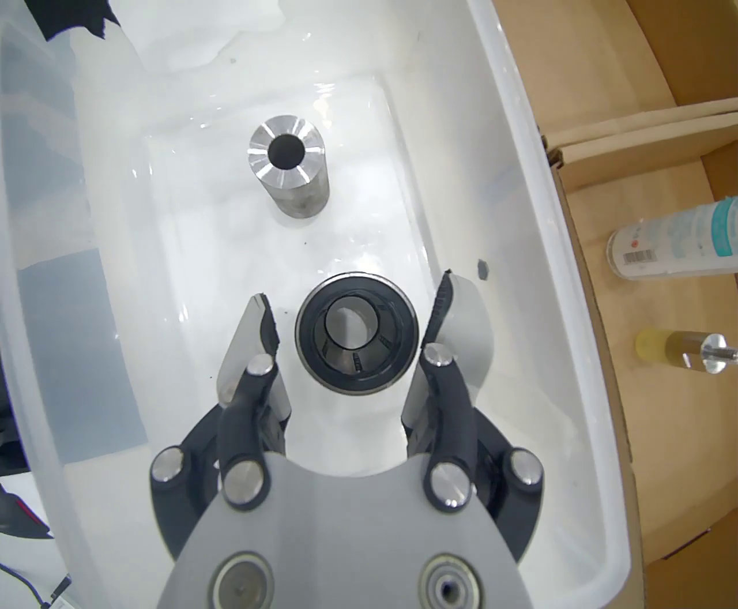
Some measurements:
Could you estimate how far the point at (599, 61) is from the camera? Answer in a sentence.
I'd say 19.2 centimeters.
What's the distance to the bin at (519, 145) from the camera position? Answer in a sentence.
It's about 9.4 centimeters away.
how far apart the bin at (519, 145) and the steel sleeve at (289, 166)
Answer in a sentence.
I'd say 10.0 centimeters.
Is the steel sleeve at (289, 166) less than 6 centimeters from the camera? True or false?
False
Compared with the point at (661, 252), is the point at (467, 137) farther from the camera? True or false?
False
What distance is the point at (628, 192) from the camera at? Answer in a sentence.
The depth is 18.9 centimeters.
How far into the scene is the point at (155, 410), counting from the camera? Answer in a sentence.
I'd say 17.4 centimeters.
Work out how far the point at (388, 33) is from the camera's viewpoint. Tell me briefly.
15.9 centimeters.
